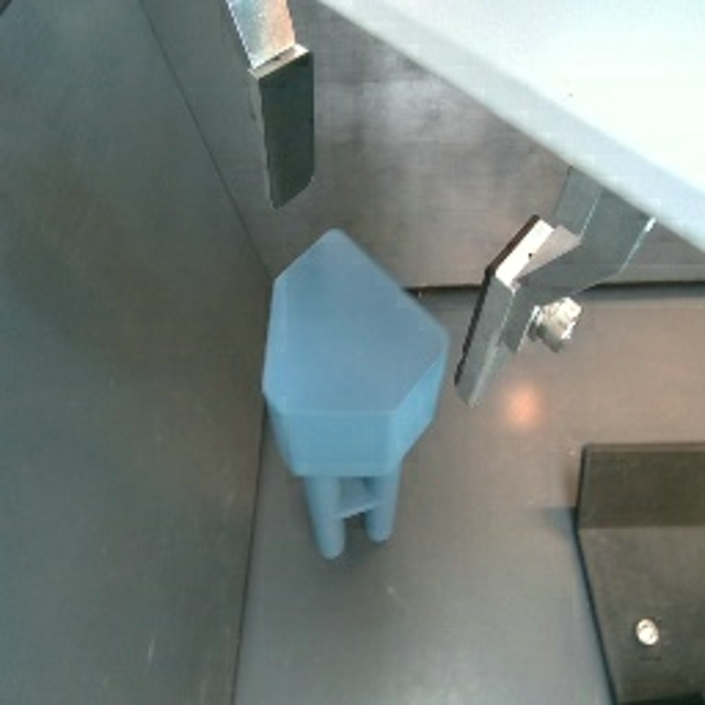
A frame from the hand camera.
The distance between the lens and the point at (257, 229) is 0.348 meters.
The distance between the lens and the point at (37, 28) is 0.258 meters.
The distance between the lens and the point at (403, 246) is 0.346 meters.
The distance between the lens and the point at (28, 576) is 0.181 meters.
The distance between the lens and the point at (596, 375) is 0.320 meters.
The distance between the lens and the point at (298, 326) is 0.159 meters.
